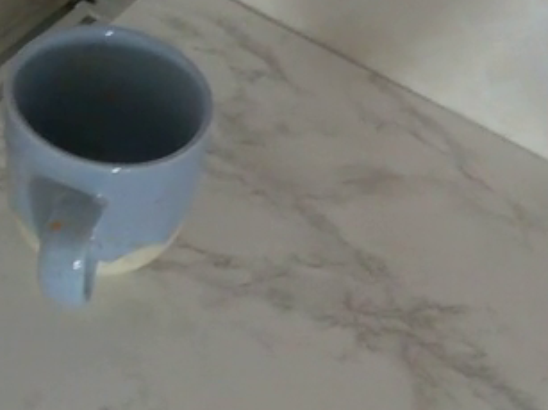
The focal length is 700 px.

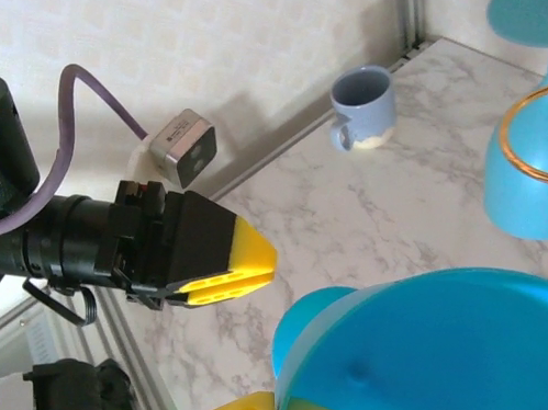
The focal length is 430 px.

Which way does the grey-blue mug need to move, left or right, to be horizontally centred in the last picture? Left.
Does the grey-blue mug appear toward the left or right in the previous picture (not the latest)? Left.
